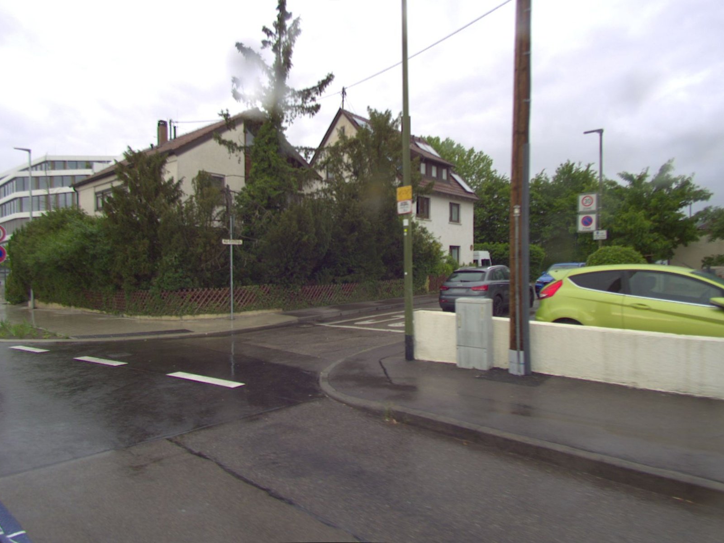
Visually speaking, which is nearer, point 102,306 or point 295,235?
point 295,235

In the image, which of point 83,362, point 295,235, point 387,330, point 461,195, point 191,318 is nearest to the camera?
point 387,330

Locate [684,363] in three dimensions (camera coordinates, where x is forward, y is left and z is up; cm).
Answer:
(495, -338, -93)

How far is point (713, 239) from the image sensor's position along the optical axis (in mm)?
14232

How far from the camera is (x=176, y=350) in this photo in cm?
1361

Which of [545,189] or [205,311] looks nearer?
[205,311]

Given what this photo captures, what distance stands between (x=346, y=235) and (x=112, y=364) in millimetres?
9539

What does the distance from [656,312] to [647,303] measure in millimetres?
159

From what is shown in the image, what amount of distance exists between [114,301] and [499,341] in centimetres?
1404

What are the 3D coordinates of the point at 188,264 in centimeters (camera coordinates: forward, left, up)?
(1380, 542, 22)

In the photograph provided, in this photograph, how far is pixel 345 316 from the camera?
15.7m

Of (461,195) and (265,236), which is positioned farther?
(461,195)

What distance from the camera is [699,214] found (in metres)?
14.9

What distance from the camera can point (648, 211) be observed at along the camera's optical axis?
16.2 m

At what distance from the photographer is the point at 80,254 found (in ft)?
48.0

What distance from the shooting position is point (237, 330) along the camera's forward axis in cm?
1268

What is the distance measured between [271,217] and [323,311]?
157 inches

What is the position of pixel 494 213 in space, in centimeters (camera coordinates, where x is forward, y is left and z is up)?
(4285, -1229, 525)

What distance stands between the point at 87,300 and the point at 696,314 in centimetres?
1890

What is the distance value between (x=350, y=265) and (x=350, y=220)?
6.24ft

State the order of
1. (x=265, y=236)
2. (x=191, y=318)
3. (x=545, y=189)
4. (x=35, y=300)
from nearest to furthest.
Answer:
(x=191, y=318) → (x=265, y=236) → (x=35, y=300) → (x=545, y=189)

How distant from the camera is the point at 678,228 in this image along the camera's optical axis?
52.2ft

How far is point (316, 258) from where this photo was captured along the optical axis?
15599mm
